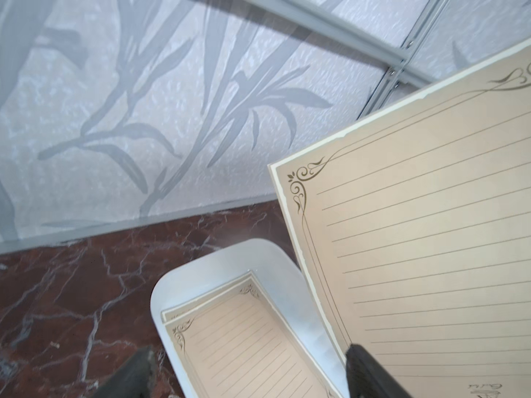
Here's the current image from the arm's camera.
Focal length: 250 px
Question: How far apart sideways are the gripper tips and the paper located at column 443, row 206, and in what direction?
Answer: 5.9 inches to the right

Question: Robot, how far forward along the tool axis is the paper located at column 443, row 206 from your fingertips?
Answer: About 4.4 inches

